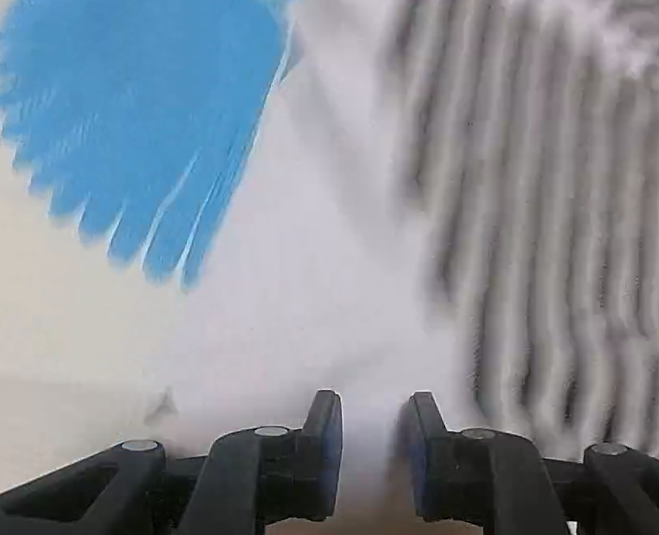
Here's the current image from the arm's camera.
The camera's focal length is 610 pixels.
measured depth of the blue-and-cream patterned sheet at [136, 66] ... 231 mm
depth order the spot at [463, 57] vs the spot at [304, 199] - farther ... The spot at [463, 57]
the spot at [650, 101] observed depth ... 256 mm
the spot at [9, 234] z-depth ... 198 mm
